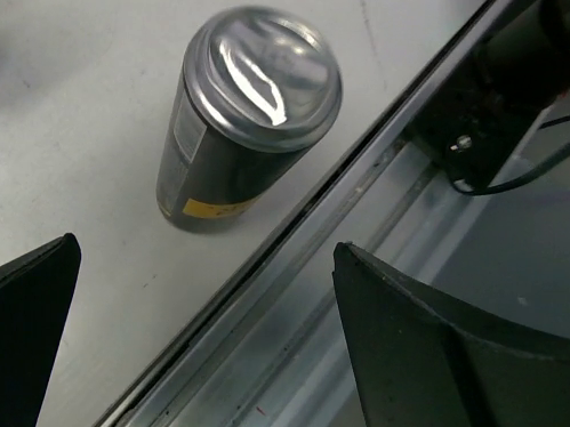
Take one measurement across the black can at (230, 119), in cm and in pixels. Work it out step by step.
True size ≈ 5.5 cm
Opposite edges: (172, 106), (320, 139)
Size in pixels = √((320 - 172)² + (139 - 106)²) = 152 px
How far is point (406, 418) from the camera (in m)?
0.091
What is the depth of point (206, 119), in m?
0.146
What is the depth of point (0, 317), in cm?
9.8
